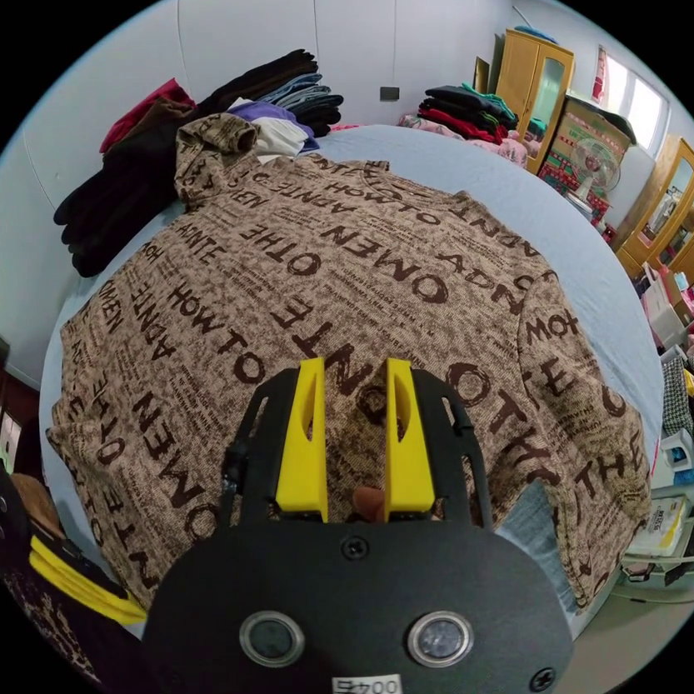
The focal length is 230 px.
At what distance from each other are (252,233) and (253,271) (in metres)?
0.078

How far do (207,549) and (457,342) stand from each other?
0.196 m

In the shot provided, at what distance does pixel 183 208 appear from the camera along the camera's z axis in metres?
0.342

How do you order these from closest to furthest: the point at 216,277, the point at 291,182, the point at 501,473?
the point at 501,473 → the point at 216,277 → the point at 291,182

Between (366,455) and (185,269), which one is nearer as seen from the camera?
(366,455)

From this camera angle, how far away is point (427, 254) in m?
0.231

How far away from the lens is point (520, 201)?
321 mm

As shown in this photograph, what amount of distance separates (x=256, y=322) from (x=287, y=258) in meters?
0.083

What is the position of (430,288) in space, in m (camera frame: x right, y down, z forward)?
(0.077, -0.056, 0.207)

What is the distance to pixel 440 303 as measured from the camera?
19.8 cm

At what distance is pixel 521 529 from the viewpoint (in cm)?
10.7

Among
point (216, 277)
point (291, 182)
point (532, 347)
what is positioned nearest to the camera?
point (532, 347)

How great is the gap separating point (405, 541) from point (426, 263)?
236 mm

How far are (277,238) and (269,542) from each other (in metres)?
0.287

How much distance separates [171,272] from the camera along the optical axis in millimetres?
254

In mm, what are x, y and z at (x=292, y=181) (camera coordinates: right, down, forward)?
(-93, -278, 334)

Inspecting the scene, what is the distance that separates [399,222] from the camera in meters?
0.263

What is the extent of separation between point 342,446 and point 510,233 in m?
0.326

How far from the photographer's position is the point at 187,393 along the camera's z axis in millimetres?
172

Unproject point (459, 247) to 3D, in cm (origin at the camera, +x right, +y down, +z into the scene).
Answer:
(12.7, -11.8, 23.8)

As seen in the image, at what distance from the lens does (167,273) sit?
0.838 ft

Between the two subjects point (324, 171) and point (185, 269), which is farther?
point (324, 171)
